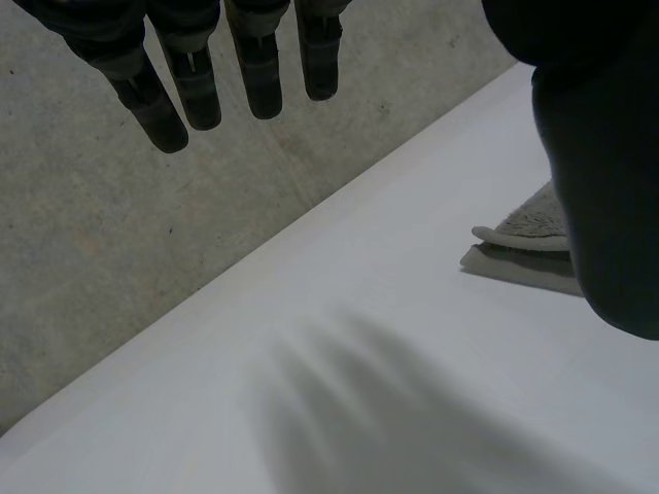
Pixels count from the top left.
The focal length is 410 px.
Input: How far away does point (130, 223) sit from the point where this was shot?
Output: Depth: 589 millimeters.
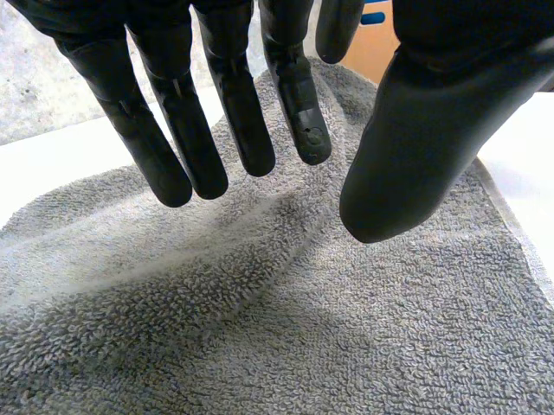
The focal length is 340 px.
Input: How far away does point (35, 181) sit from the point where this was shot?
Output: Depth: 432 millimeters.
